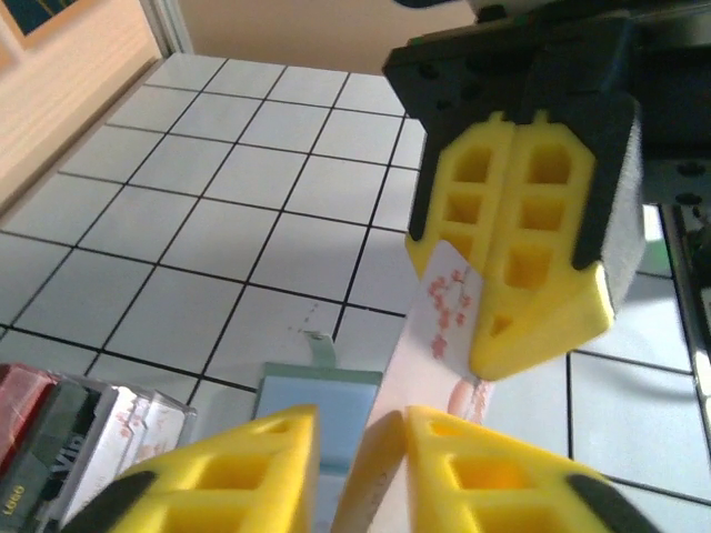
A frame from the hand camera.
<question>Compared with the spot at (339, 164), is the spot at (576, 148) closer to the camera?
(A) Yes
(B) No</question>
<answer>(A)</answer>
<question>The spot at (87, 173) to the spot at (500, 158), how far?
(A) 288mm
(B) 567mm
(C) 146mm
(D) 74mm</question>
<answer>(B)</answer>
<question>If you measured from the camera, would the spot at (364, 54) or the spot at (593, 499) be closer?
(A) the spot at (364, 54)
(B) the spot at (593, 499)</question>
<answer>(B)</answer>
<question>Give an estimate of the distance between the spot at (576, 148) and the spot at (423, 303).
(A) 92mm
(B) 50mm</question>
<answer>(B)</answer>
<question>I'm wondering how far the spot at (364, 54) is from the spot at (339, 164).
(A) 474mm
(B) 259mm</question>
<answer>(B)</answer>
<question>I want the depth gap: how far behind the spot at (423, 303) is the spot at (87, 173)?
(A) 441mm
(B) 762mm</question>
<answer>(A)</answer>
<question>What's the depth to the spot at (500, 158)?
(A) 111mm
(B) 73mm</question>
<answer>(A)</answer>
